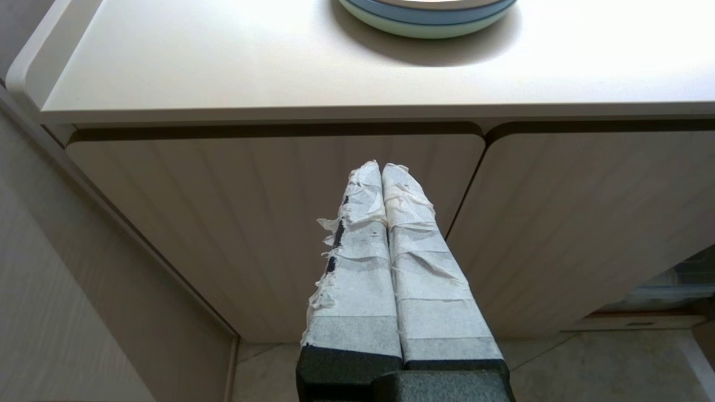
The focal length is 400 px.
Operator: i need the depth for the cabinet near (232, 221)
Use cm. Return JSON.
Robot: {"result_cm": 51.0}
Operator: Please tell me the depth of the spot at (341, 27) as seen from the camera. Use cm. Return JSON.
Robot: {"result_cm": 40.1}
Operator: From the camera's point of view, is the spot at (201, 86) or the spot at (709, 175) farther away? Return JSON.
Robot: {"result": "spot at (709, 175)"}
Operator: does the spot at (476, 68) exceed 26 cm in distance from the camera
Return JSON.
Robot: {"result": true}
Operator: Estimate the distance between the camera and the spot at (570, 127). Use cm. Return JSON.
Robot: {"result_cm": 38.2}
